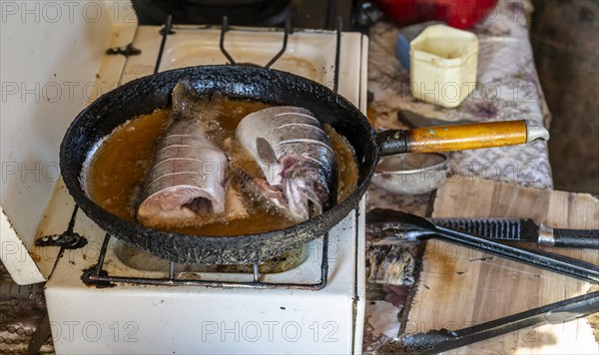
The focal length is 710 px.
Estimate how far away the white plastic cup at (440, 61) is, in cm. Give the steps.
Edges: (444, 24), (444, 107)
True size ≈ 19.3 cm
Apparent size = 107 - 24 = 83 px
Distance from the camera = focal length * true size / apparent size = 710 * 19.3 / 83 = 165.1 cm
